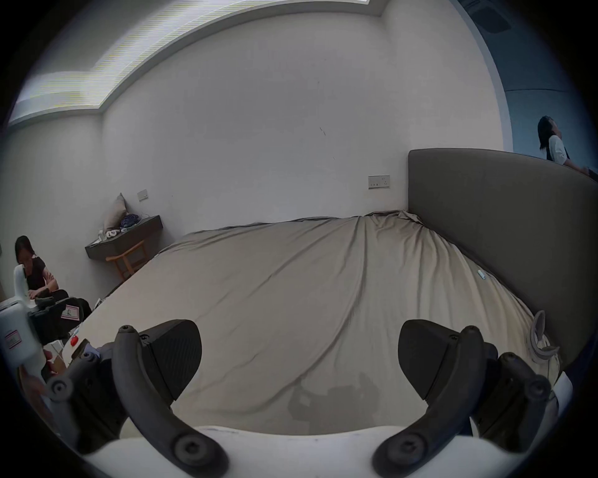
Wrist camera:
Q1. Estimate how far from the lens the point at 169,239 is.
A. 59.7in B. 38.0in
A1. A. 59.7in

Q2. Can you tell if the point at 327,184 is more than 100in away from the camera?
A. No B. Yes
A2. A. No

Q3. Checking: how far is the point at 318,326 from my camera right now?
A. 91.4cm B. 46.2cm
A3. B. 46.2cm

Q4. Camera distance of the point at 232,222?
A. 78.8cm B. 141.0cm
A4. B. 141.0cm

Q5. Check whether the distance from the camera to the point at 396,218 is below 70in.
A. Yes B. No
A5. A. Yes

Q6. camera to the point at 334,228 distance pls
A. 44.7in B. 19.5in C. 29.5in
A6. A. 44.7in

